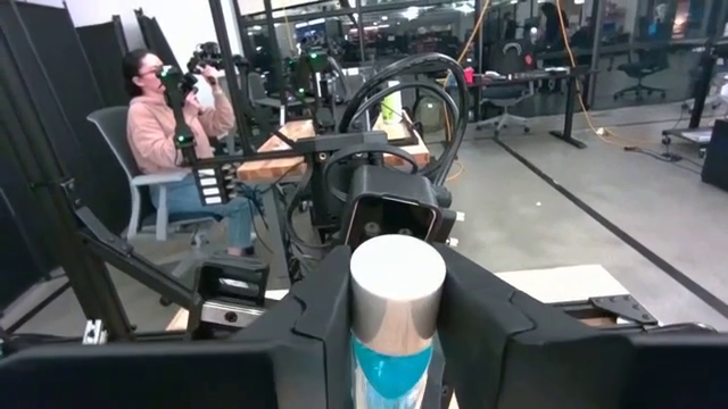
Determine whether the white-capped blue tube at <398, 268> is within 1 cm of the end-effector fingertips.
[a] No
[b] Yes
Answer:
[a]
